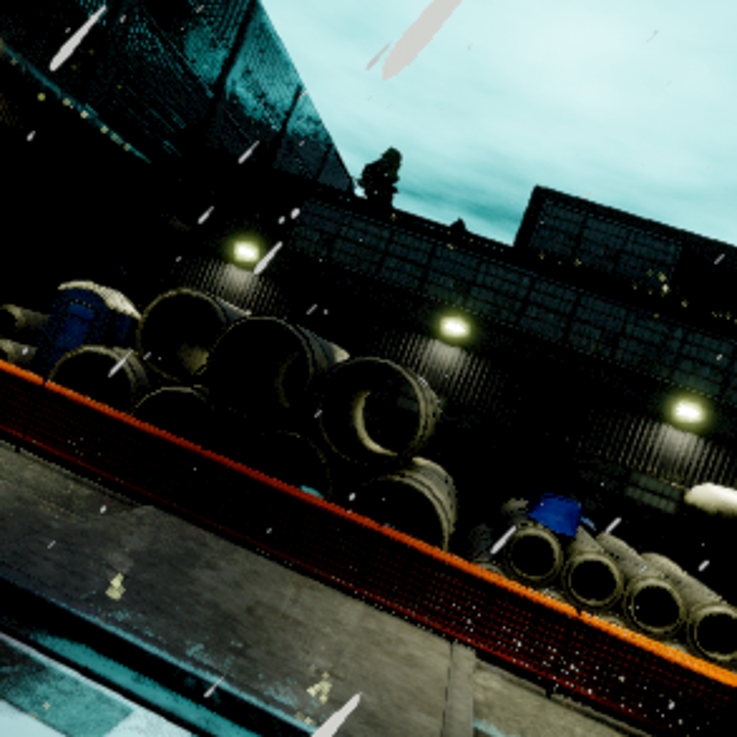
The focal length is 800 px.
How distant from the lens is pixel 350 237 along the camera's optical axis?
21851 millimetres

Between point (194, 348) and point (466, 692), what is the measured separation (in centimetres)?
1184

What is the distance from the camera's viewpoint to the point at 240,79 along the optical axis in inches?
1222

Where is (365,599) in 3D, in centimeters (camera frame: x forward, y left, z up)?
(1216, 10, -337)

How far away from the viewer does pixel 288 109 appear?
3702 centimetres

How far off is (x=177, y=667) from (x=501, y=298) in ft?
50.6

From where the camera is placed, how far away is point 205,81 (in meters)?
28.4

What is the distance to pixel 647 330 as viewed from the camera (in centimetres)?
2074

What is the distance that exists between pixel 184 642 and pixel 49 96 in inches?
571

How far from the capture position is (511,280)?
836 inches

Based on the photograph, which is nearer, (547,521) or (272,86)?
(547,521)

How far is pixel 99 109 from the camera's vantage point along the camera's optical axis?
2251 cm

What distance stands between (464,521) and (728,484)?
6.30 metres

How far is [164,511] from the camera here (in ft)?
41.4

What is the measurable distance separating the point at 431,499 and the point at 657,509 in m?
8.95

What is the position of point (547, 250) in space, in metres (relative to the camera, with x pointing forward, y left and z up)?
(24.16, -5.18, 3.60)

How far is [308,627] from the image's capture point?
33.0ft

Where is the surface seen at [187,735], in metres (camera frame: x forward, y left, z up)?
(6.91, 1.56, -3.08)

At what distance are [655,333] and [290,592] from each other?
519 inches
